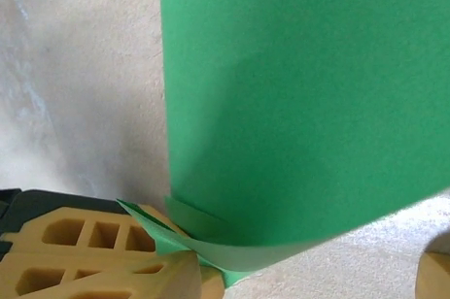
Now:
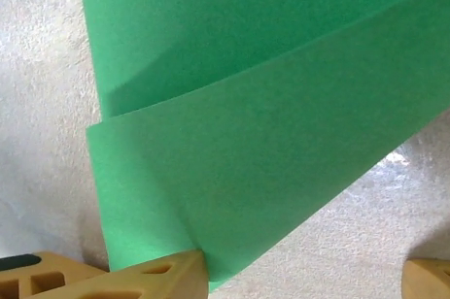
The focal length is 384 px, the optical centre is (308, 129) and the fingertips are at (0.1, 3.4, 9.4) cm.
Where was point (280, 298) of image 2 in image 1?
[304, 289]
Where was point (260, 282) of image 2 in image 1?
[288, 270]
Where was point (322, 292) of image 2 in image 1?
[342, 284]
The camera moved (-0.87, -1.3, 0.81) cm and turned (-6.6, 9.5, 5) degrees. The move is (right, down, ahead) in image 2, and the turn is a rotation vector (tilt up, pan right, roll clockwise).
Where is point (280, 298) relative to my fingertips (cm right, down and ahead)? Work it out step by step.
Same point in image 1: (304, 289)
Lens distortion: small
Corrected for the turn = (304, 289) rotated by (6.6, -9.5, -5) degrees = (253, 243)
Shift in y = 243 − 298 = -55 px
Pixels from centre = 243 − 129 = 114 px
Depth = (focal length × move down − pixels from centre × move ahead) / shift = (384 × (-1.3) − 114 × 0.81) / (-55) = (-499.2 − 92.34) / (-55) = -591.54 / (-55) = 10.8 cm
Right of the camera = (x − centre x) × depth / focal length = (280 − 308) × 10.8 / 384 = -0.8 cm
Down from the camera = (y − centre y) × depth / focal length = (298 − 129) × 10.8 / 384 = 4.8 cm
From the fingertips = (right, down, depth) − fingertips = (-0.8, 4.8, 10.8) − (0.1, 3.4, 9.4) = (-0.9, 1.4, 1.4) cm
Between the fingers? maybe
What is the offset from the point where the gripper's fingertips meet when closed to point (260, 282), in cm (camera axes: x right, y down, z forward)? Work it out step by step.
Same point in image 1: (288, 270)
Lens distortion: small
Corrected for the turn = (288, 270) rotated by (6.6, -9.5, -5) degrees = (235, 228)
Shift in y = 228 − 282 = -54 px
Pixels from centre = 228 − 129 = 99 px
Depth = (focal length × move down − pixels from centre × move ahead) / shift = (384 × (-1.3) − 99 × 0.81) / (-54) = (-499.2 − 80.19) / (-54) = -579.39 / (-54) = 10.7 cm
Right of the camera = (x − centre x) × depth / focal length = (260 − 308) × 10.7 / 384 = -1.3 cm
Down from the camera = (y − centre y) × depth / focal length = (282 − 129) × 10.7 / 384 = 4.3 cm
From the fingertips = (right, down, depth) − fingertips = (-1.3, 4.3, 10.7) − (0.1, 3.4, 9.4) = (-1.4, 0.9, 1.3) cm
Between the fingers? maybe
